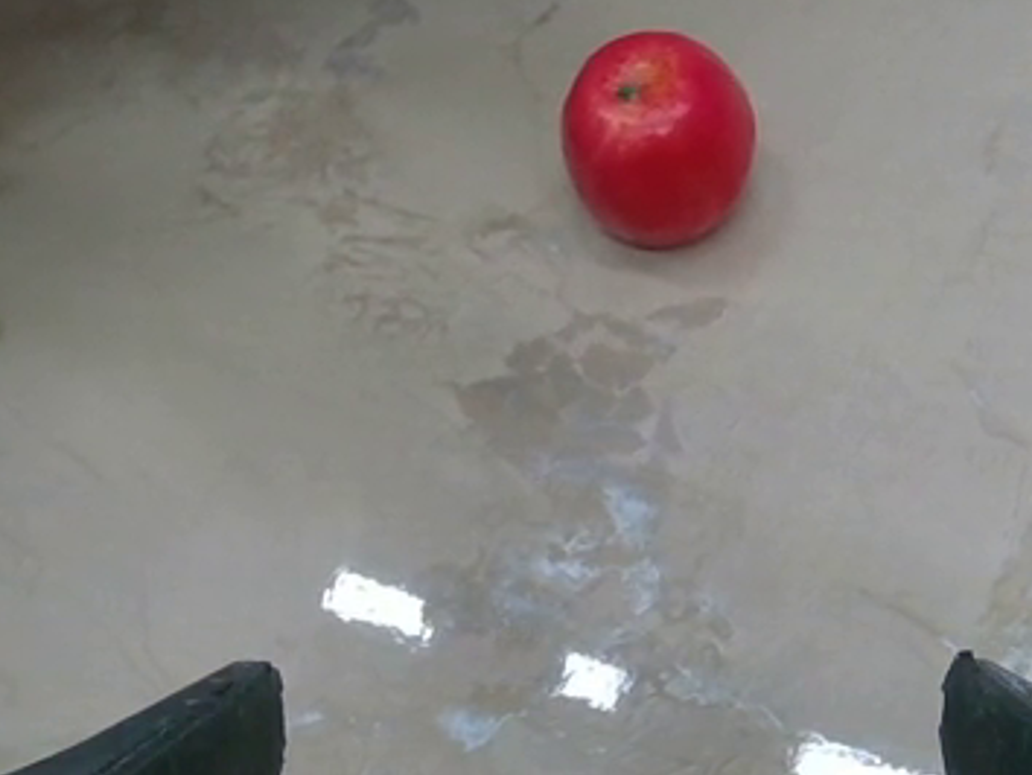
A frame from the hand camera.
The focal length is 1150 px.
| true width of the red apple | 7 centimeters. |
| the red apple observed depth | 43 centimeters. |
